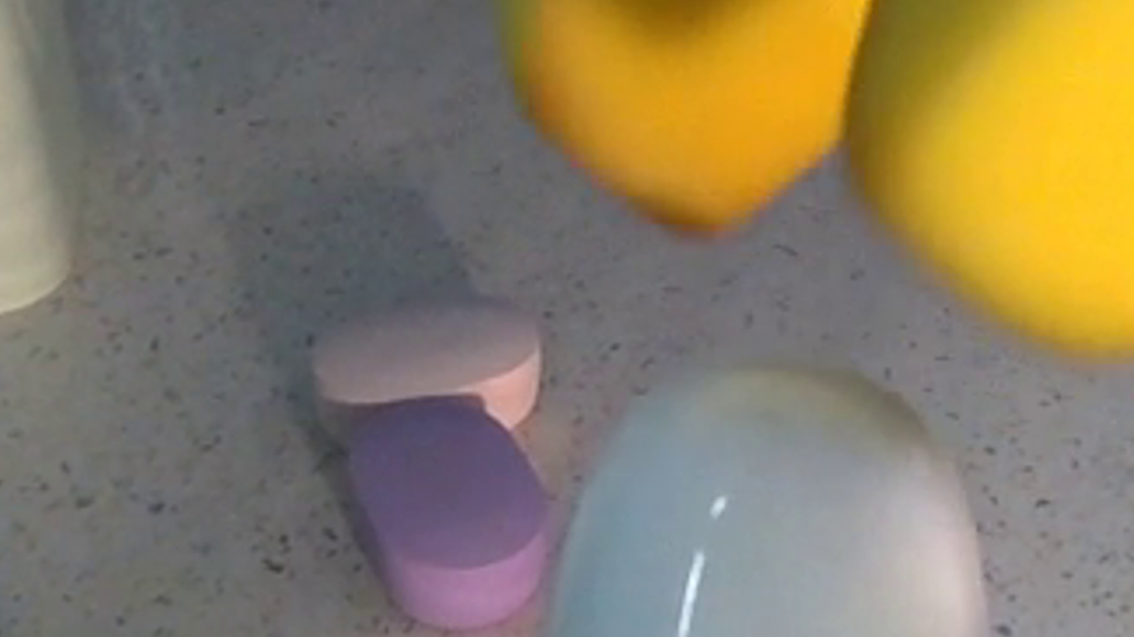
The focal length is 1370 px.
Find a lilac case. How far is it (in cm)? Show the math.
Location: (446, 498)
Edge pixels: (360, 528), (546, 497)
Size in pixels = √((546 − 360)² + (528 − 497)²) = 189 px
True size ≈ 4.2 cm
Depth = focal length × true size / size in pixels = 1370 × 4.2 / 189 = 30.4 cm
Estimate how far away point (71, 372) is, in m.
0.367
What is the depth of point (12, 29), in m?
0.346
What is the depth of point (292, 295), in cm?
40.4
